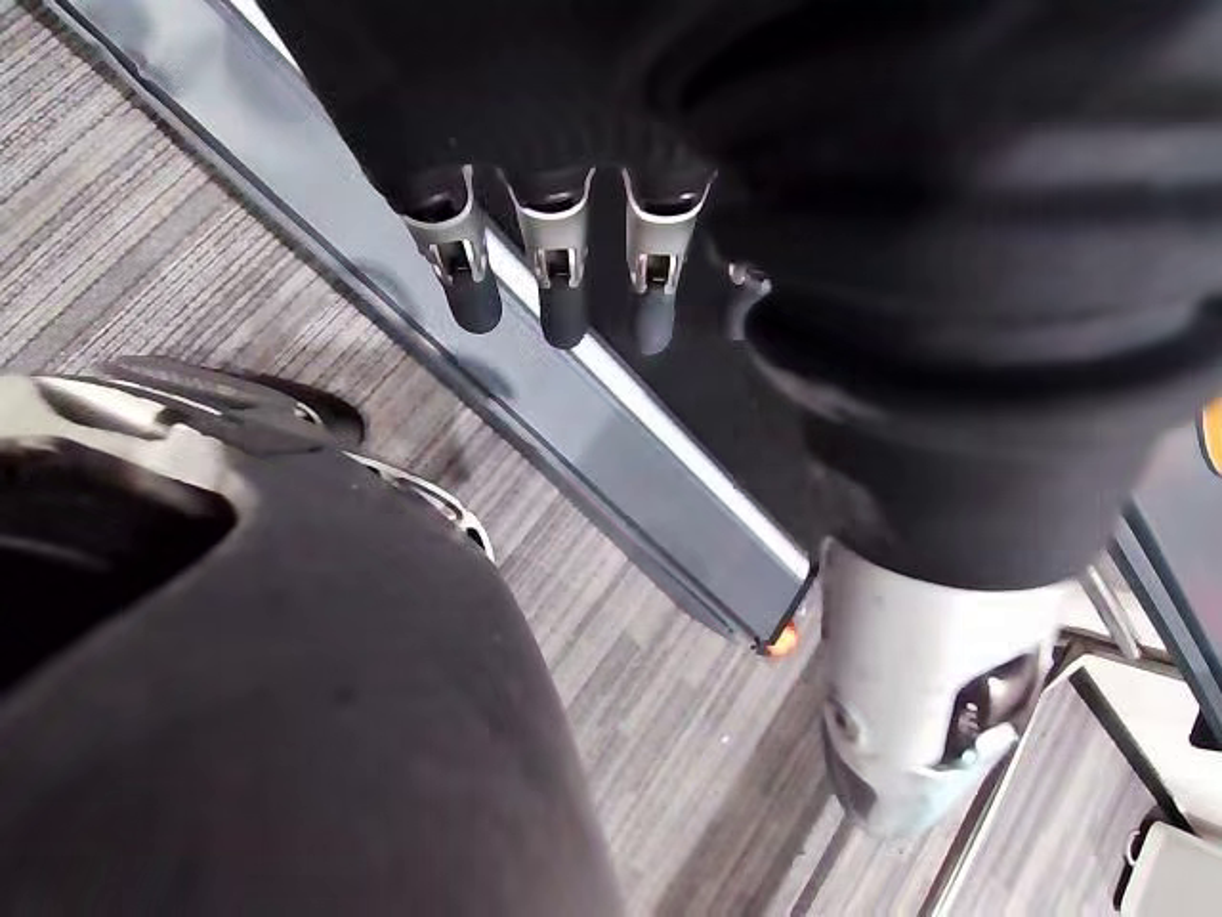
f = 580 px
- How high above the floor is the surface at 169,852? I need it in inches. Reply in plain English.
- The surface at 169,852 is 21.6 in above the floor.
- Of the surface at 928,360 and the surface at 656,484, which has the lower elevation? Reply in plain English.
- The one that's lower is the surface at 656,484.
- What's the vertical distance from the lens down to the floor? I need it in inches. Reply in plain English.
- The lens's height over the floor is 24.7 in.
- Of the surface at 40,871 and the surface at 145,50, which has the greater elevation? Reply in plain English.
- The one that's higher is the surface at 40,871.
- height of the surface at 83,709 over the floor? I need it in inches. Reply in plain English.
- Measured up from the floor, the surface at 83,709 is at 20.7 in.
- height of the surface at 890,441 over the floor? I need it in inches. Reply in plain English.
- Measured up from the floor, the surface at 890,441 is at 22.8 in.
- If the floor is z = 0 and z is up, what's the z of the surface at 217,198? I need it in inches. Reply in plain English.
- Relative to the floor, the height of the surface at 217,198 is 0.0 in.
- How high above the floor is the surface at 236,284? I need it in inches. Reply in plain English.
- Relative to the floor, the height of the surface at 236,284 is 0.0 in.
